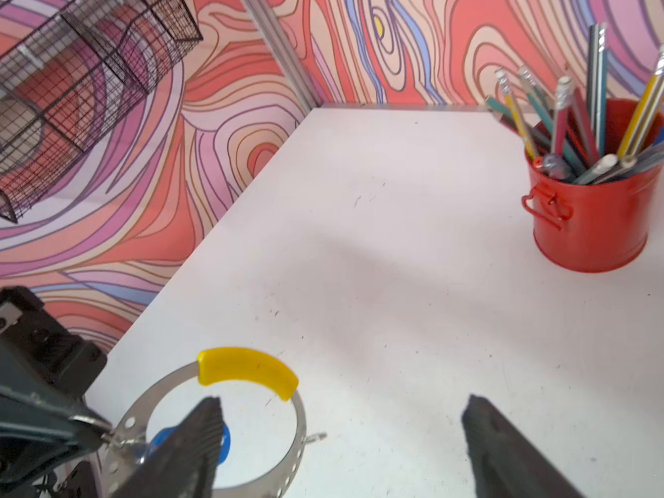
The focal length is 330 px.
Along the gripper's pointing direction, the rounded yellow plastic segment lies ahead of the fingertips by 0.07 m.
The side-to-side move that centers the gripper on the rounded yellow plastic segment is 0.06 m to the left.
